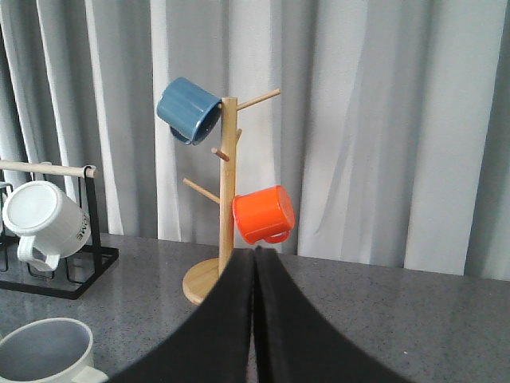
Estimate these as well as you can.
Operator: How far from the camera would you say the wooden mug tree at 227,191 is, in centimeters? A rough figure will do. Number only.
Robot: 57
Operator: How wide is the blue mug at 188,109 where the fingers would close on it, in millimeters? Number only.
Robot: 83
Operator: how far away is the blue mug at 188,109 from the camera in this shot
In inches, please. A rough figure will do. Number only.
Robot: 20
